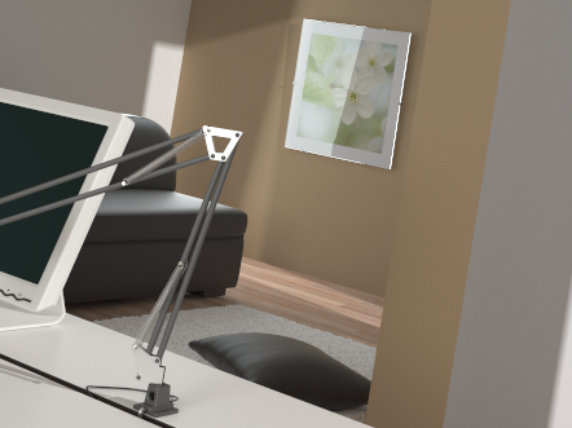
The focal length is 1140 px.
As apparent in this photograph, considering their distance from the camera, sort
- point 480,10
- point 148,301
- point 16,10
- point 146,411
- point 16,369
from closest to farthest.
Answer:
point 146,411 < point 16,369 < point 480,10 < point 148,301 < point 16,10

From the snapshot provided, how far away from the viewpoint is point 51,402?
1.83 m

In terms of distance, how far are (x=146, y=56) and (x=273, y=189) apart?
1.24 metres

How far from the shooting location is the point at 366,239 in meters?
6.84

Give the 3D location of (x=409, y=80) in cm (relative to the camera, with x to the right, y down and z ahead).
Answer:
(73, -78, 664)

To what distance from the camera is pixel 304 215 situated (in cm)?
713

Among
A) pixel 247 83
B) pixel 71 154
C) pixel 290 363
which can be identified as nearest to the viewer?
pixel 71 154

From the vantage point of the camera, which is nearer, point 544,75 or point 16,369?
point 16,369

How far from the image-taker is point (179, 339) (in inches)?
197

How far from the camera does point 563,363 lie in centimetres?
376

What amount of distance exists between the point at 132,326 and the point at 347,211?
2153 millimetres

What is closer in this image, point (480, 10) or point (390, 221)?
point (480, 10)

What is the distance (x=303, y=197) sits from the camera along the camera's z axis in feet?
23.4

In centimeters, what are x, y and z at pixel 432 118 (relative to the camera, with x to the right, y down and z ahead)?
(42, -27, 319)

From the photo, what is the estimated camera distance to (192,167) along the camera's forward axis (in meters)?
7.71

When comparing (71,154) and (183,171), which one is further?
(183,171)

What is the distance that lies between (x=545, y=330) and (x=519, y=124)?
0.75 metres

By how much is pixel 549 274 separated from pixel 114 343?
1750 millimetres

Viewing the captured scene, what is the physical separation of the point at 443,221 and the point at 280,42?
425 cm

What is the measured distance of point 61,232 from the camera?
2108 mm

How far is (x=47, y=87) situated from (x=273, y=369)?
339 cm

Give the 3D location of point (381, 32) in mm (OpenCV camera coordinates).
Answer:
(566, -1079, 6714)

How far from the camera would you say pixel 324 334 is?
5468 millimetres
